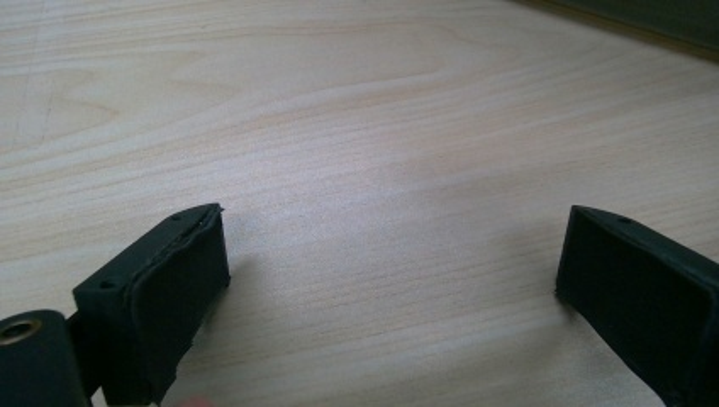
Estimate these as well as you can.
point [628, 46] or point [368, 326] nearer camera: Point [368, 326]
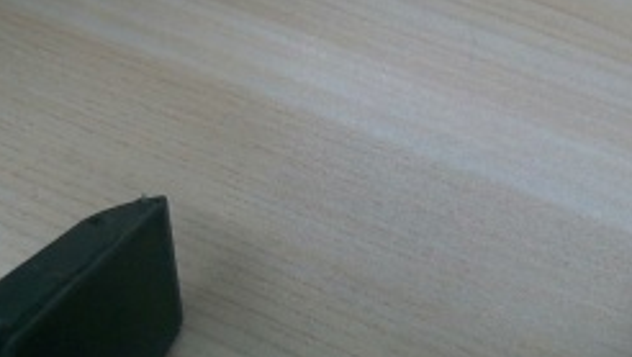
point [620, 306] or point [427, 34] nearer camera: Point [620, 306]
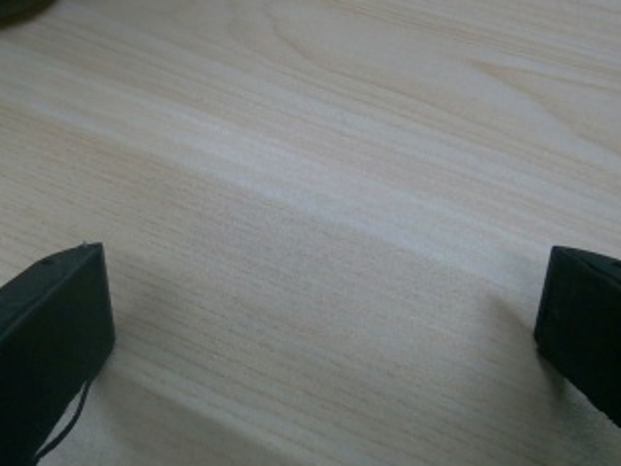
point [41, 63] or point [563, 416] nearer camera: Point [563, 416]
